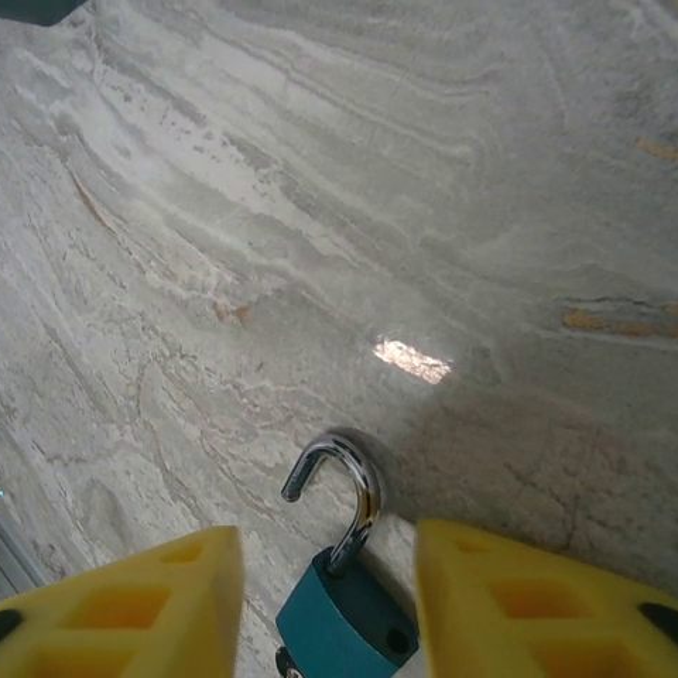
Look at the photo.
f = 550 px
Sideways move to line up with the tiny teal padlock at <346, 620>, please.
Answer: 0.3 cm right
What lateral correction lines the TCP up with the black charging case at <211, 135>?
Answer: I can't spot any black charging case.
